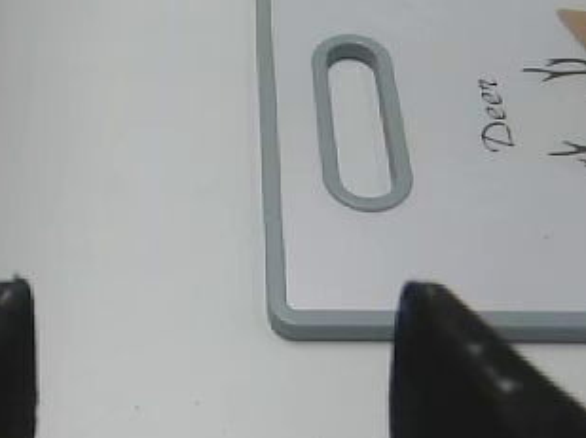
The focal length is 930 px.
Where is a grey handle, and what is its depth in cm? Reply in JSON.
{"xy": [361, 48], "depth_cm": 48.7}
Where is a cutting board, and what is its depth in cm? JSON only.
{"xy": [452, 141], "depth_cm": 44.4}
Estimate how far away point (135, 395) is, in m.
0.37
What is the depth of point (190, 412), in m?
0.37
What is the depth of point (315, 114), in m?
0.46
